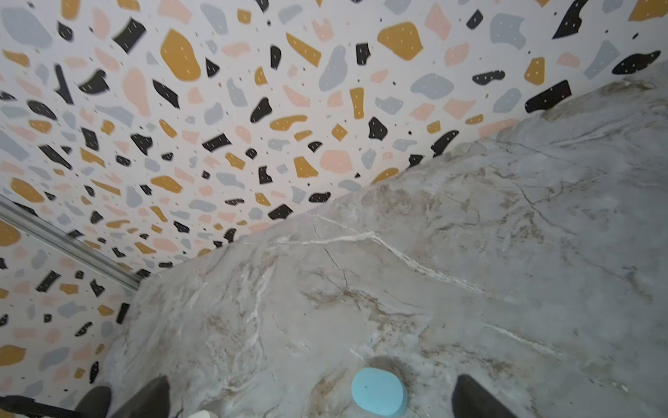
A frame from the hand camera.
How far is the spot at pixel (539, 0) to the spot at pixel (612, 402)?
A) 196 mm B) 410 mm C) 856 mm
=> B
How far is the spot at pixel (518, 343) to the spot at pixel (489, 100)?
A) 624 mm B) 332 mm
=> B
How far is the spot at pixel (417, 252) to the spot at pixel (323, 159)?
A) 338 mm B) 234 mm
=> B
